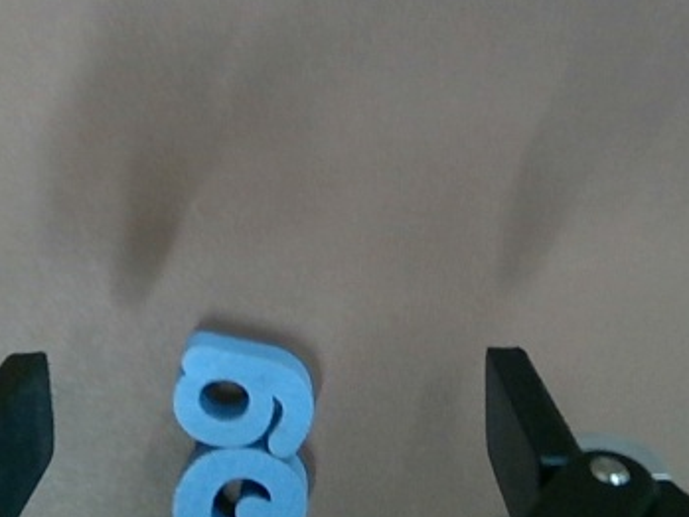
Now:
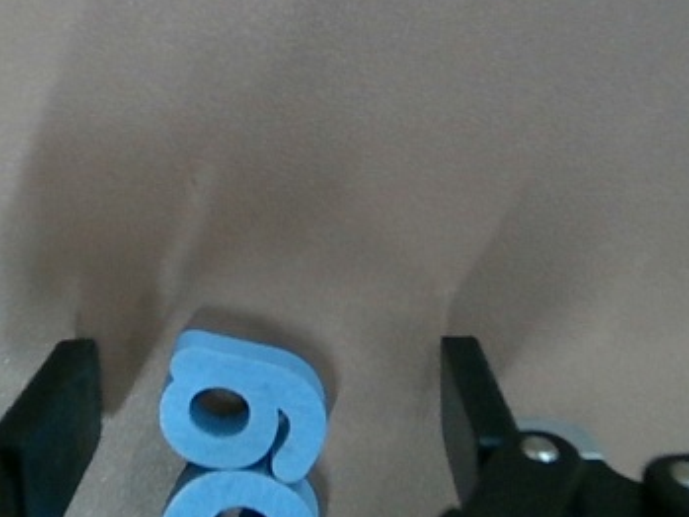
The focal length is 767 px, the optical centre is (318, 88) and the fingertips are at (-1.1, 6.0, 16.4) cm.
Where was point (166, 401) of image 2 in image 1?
[179, 392]
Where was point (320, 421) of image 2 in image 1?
[308, 406]
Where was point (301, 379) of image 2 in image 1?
[292, 372]
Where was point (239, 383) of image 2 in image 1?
[240, 376]
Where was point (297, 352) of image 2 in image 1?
[288, 348]
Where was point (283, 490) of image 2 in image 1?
[277, 464]
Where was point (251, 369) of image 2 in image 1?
[249, 364]
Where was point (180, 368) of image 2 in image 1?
[191, 363]
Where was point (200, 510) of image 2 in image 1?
[208, 482]
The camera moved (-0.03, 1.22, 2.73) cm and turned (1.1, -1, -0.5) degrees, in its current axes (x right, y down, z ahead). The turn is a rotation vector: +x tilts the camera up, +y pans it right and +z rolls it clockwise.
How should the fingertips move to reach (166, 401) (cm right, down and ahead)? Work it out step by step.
Same point in image 1: (179, 392)
Lens distortion: small
Corrected for the turn = (179, 392) rotated by (-1.1, 1, 0.5) degrees = (189, 407)
Shift in x = 189 - 166 = 23 px
Pixels from centre = 189 - 318 = -129 px
Depth = (focal length × move right - pixels from centre × move ahead) / shift = (767 × (-0.03) - (-129) × 2.73) / 23 = (-23.01 - (-352.17)) / 23 = 329.16 / 23 = 14.3 cm
Right of the camera = (x - centre x) × depth / focal length = (166 - 318) × 14.3 / 767 = -2.8 cm
Down from the camera = (y - centre y) × depth / focal length = (401 - 88) × 14.3 / 767 = 5.8 cm
Offset = (right, down, depth) - fingertips = (-2.8, 5.8, 14.3) - (-1.1, 6.0, 16.4) = (-1.7, -0.2, -2.1) cm
Between the fingers? yes
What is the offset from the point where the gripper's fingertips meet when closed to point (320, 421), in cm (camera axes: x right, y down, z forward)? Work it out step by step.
Same point in image 1: (308, 406)
Lens distortion: small
Corrected for the turn = (308, 406) rotated by (-1.1, 1, 0.5) degrees = (318, 423)
Shift in x = 318 - 320 = -2 px, too small to triangulate
Depth ≈ 14.9 cm
Right of the camera = (x - centre x) × depth / focal length = (320 - 318) × 14.9 / 767 = 0.0 cm
Down from the camera = (y - centre y) × depth / focal length = (421 - 88) × 14.9 / 767 = 6.5 cm
Offset = (right, down, depth) - fingertips = (0.0, 6.5, 14.9) - (-1.1, 6.0, 16.4) = (1.1, 0.5, -1.5) cm
Between the fingers? yes
